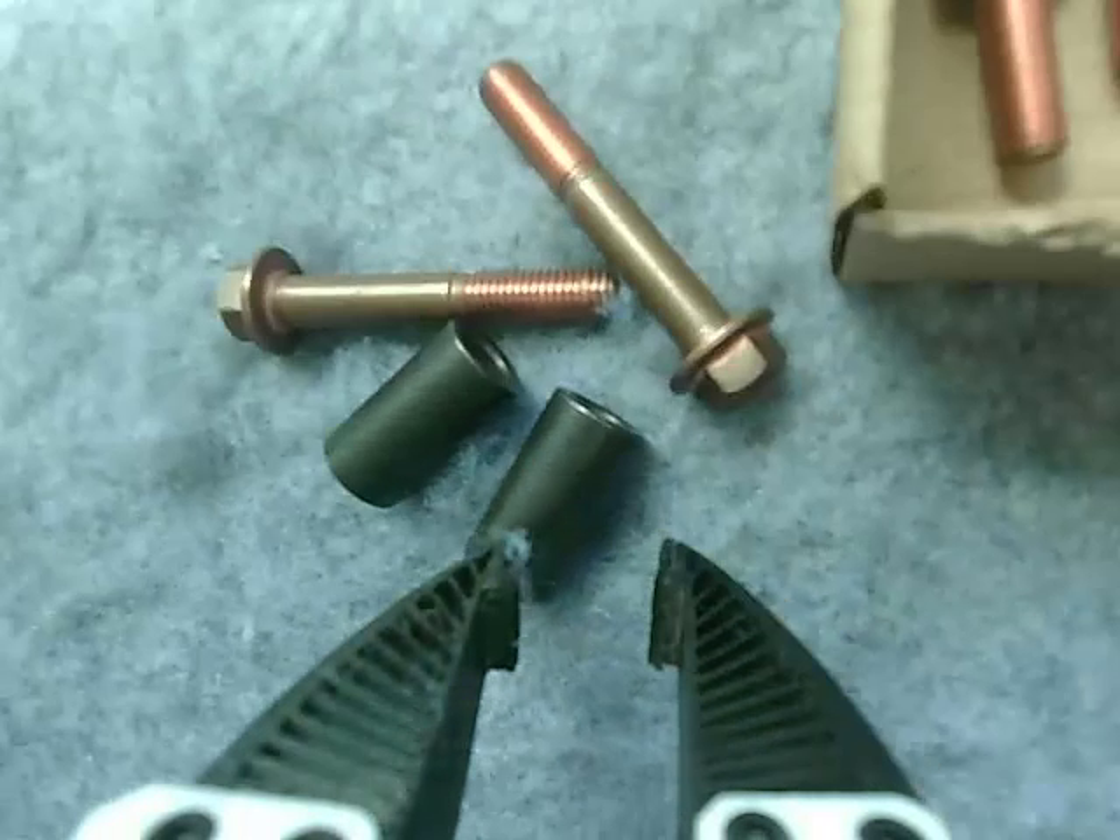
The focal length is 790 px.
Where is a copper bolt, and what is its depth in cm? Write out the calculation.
Pixel: (270, 301)
Edges: (219, 295), (559, 320)
Apparent span = sqrt((559 - 219)**2 + (320 - 295)**2) = 341 px
Physical span ~ 6.4 cm
Depth = focal length * physical span / apparent span = 790 * 6.4 / 341 = 14.8 cm
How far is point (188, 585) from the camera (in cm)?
17.0
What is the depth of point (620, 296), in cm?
14.1
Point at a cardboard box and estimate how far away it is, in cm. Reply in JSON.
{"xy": [942, 170], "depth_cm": 12.6}
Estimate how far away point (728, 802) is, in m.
0.076
